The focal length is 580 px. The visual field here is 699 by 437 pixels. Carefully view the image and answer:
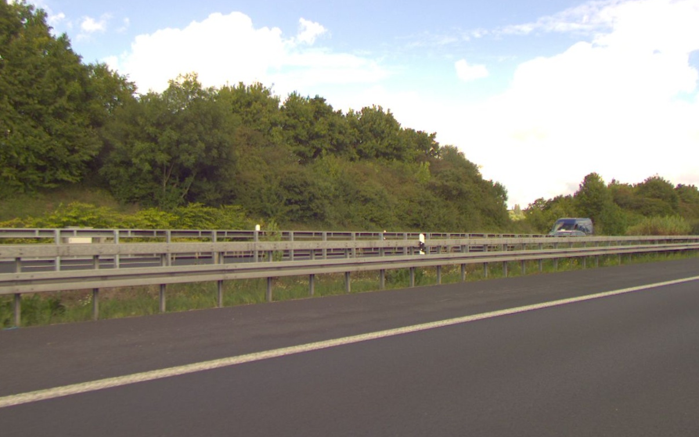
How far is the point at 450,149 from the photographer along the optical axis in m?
70.4

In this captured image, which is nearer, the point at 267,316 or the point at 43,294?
the point at 267,316

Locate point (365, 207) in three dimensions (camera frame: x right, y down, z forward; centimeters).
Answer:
(116, -82, 4730)

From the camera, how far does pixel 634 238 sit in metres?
29.5

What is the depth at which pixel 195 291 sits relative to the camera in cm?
1301

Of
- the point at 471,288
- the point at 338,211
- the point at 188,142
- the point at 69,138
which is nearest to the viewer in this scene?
the point at 471,288

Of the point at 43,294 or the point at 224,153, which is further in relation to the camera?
the point at 224,153

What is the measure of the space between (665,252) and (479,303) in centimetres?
2506

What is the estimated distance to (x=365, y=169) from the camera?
51.0m

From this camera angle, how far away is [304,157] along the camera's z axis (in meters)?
53.5

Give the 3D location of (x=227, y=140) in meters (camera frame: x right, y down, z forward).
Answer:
(-7.54, -4.66, 35.03)

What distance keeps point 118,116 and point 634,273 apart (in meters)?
27.6

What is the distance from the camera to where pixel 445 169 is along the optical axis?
5563 centimetres

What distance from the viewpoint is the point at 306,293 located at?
13707 millimetres

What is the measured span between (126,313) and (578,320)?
7594 mm

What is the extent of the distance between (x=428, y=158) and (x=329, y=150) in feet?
46.0

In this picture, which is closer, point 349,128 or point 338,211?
point 338,211

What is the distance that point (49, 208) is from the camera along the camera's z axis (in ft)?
98.1

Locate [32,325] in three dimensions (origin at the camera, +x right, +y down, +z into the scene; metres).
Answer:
(-5.05, 1.65, 8.61)

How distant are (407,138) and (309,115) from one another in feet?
38.9

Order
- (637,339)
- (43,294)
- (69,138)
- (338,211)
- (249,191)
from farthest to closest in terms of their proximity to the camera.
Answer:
1. (338,211)
2. (249,191)
3. (69,138)
4. (43,294)
5. (637,339)

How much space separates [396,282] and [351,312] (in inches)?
257

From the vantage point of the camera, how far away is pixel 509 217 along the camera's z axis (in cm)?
6359
